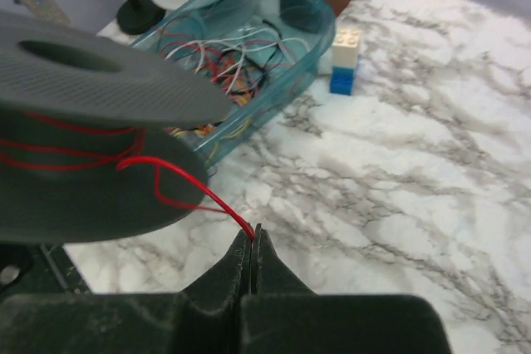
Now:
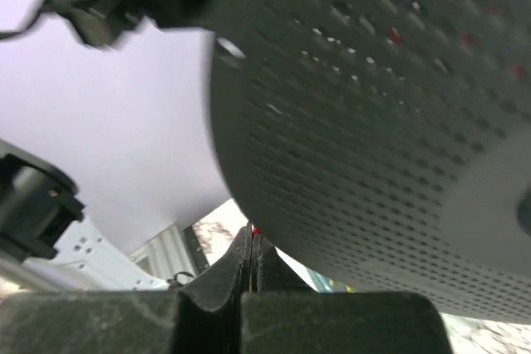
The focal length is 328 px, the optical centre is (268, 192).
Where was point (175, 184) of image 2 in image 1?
out of view
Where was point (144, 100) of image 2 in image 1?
out of view
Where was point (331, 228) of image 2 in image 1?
moved
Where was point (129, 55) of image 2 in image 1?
out of view
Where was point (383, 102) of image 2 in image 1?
moved
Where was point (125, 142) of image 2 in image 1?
out of view
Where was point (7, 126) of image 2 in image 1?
out of view
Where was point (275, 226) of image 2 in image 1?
moved
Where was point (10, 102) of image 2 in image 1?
out of view
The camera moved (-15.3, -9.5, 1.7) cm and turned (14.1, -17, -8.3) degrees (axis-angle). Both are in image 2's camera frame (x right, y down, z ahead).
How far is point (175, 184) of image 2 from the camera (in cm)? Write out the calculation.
Same point in image 1: out of view, so can't triangulate
Depth ≈ 75.0 cm
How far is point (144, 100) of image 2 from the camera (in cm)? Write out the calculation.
Same point in image 1: out of view, so can't triangulate
Depth ≈ 62.3 cm
